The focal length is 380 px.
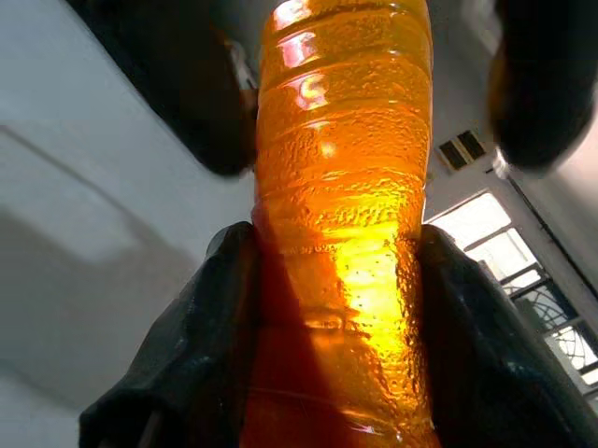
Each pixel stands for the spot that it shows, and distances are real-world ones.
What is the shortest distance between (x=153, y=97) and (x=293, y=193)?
0.109 ft

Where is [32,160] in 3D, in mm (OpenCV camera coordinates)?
(-131, -30, 186)

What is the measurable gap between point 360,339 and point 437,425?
0.065 feet

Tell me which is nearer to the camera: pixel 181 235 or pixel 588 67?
pixel 588 67

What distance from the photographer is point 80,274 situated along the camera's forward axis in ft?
0.564

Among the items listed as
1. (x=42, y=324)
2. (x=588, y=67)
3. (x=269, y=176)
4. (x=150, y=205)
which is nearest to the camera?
(x=588, y=67)

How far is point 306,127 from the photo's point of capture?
8.3 centimetres

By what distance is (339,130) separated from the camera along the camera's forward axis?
0.081 metres

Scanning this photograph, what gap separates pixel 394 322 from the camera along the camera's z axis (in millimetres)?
71

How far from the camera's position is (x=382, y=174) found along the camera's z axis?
80 mm

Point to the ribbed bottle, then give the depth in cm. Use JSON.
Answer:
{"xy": [346, 233], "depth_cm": 7.7}

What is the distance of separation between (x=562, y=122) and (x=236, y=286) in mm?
68

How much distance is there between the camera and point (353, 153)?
0.264 ft

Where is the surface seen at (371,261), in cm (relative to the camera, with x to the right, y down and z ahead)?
(1.5, 0.8, 7.5)

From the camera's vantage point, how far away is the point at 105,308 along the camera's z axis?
0.174m

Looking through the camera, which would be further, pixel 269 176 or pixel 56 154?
pixel 56 154

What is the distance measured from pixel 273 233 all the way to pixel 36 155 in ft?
0.555

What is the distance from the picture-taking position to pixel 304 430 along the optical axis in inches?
2.75
